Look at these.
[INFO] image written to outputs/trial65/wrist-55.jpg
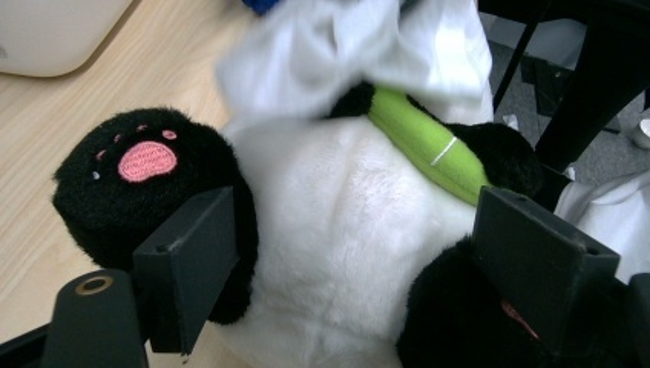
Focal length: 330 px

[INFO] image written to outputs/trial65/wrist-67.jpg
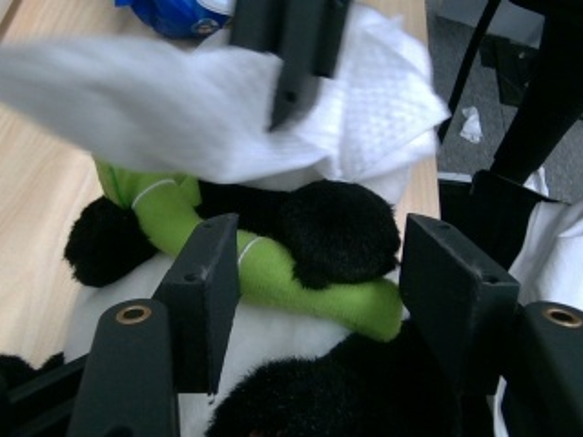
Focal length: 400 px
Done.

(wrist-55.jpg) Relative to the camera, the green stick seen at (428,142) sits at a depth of 119mm.
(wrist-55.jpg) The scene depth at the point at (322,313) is 110mm.
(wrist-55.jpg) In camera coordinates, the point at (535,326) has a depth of 71mm.
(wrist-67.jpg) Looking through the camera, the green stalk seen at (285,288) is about 105mm away.
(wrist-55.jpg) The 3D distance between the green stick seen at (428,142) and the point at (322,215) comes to 46mm.
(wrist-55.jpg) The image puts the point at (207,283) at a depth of 77mm.
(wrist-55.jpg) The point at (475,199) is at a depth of 108mm.
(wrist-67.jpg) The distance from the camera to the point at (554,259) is 320mm.
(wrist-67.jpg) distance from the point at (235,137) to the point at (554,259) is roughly 324mm
